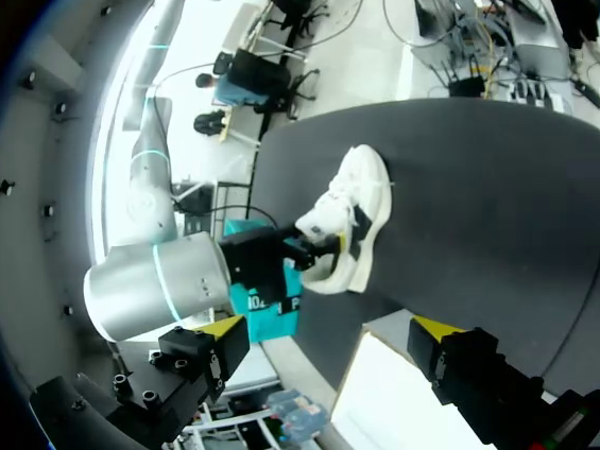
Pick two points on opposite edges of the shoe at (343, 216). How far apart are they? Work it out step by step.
Physical span ~ 28.3 cm
Endpoints: (318, 292), (367, 145)
Span in the image = sqrt((367 - 318)**2 + (292 - 145)**2) = 155 px
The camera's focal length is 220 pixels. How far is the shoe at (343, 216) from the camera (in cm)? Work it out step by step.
Depth = focal length * physical span / span in the image = 220 * 28.3 / 155 = 40.2 cm
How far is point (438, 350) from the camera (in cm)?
7.0
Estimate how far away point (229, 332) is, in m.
0.083
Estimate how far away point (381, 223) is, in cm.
39.2
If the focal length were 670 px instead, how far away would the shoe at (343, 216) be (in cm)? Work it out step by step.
Depth = focal length * physical span / span in the image = 670 * 28.3 / 155 = 122.3 cm
